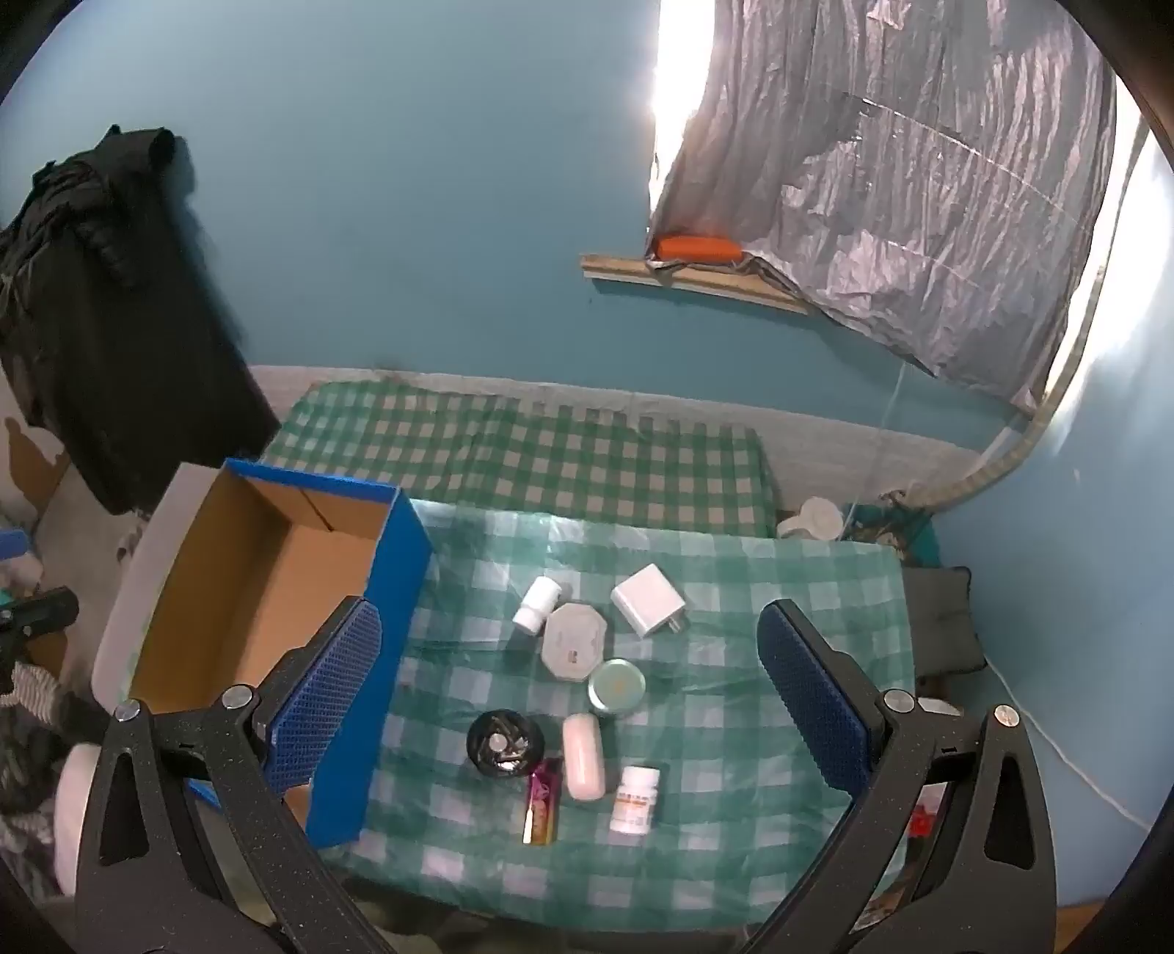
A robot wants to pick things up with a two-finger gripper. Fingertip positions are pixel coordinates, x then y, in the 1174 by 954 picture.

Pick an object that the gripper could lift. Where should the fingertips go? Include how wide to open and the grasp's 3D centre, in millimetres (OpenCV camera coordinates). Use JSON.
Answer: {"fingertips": [[575, 692], [651, 692]], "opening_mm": 62, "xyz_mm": [36, 175, 334]}

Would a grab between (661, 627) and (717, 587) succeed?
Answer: No

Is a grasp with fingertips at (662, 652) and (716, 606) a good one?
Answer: No

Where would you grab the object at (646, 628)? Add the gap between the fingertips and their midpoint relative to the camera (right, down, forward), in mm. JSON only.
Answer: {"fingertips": [[630, 565], [668, 644]], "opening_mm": 88, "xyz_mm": [74, 120, 405]}

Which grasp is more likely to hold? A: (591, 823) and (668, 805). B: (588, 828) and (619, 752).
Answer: A

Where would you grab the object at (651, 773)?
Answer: [[619, 845], [642, 750]]

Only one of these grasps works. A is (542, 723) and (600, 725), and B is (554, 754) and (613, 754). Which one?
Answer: B

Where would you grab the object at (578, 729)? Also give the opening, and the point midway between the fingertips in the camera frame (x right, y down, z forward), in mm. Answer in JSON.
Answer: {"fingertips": [[552, 760], [613, 754]], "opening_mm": 51, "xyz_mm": [12, 232, 320]}

